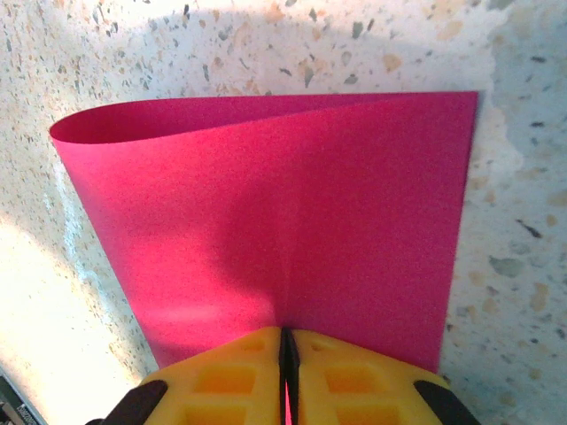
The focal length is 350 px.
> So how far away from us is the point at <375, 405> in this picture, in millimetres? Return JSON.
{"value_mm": 56}
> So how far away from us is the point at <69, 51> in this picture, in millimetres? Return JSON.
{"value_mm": 115}
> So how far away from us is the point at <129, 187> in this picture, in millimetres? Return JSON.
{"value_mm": 84}
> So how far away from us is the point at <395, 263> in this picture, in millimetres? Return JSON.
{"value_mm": 65}
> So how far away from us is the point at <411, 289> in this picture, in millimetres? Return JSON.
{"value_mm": 65}
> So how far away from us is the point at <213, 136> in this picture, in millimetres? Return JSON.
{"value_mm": 70}
